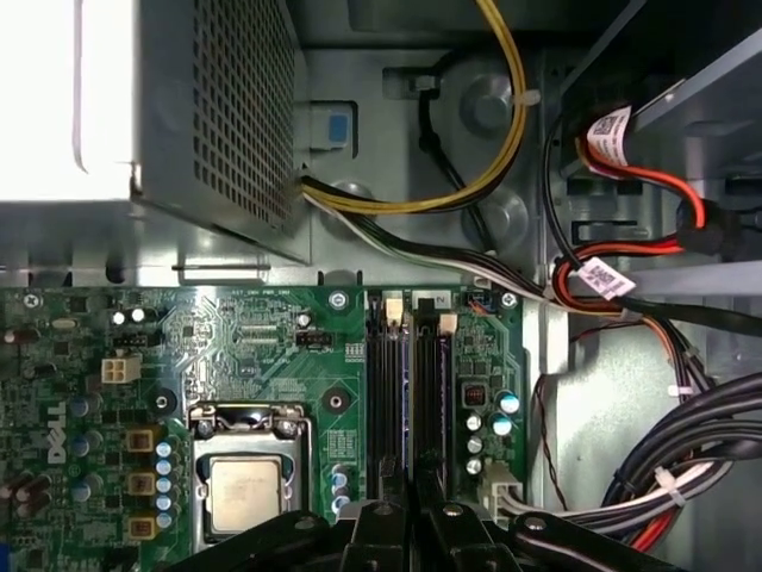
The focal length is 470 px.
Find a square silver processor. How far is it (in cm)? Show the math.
Location: (244, 483)
Endpoints: (208, 495), (281, 495)
Size in the image = 281 - 208 = 73 px
Actual size: about 3.0 cm
Distance from the camera = focal length * actual size / size in the image = 470 * 3.0 / 73 = 19.3 cm
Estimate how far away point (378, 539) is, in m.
0.092
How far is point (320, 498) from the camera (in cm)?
20.0
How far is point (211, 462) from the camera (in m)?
0.195
